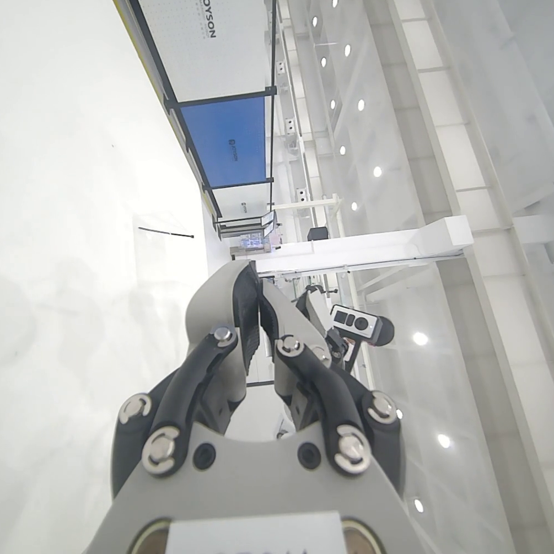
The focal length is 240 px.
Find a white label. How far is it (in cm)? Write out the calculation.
Pixel: (299, 532)
Endpoints: (169, 532), (342, 532)
Size in the image = 342 - 169 = 173 px
True size ≈ 3.3 cm
Depth = focal length * true size / size in the image = 240 * 3.3 / 173 = 4.6 cm
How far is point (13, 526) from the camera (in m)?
0.13
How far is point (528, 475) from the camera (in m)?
2.54
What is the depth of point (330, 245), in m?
3.53
